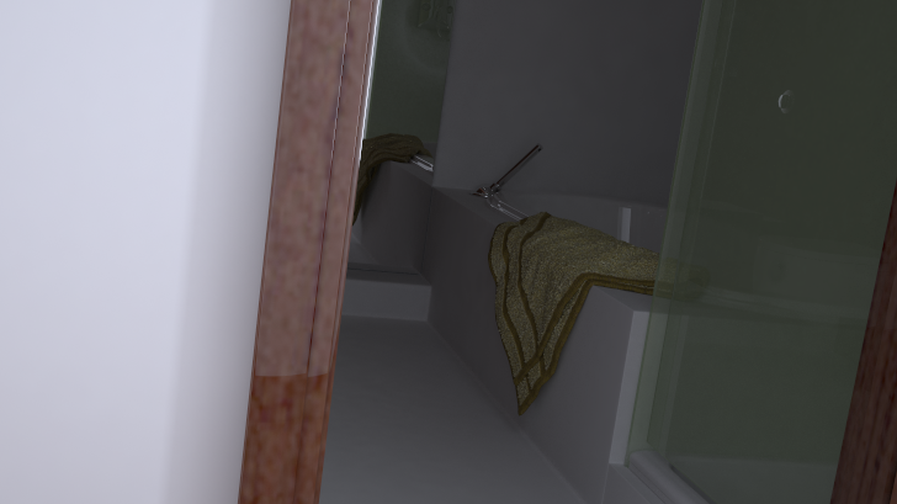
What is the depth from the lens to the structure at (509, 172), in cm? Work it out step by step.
Edges: (477, 195), (542, 146)
Real size across the line of sight ~ 28.2 cm
Size in the image = sqrt((542 - 477)**2 + (195 - 146)**2) = 81 px
Focal length ~ 1090 px
Depth = focal length * real size / size in the image = 1090 * 28.2 / 81 = 379.5 cm
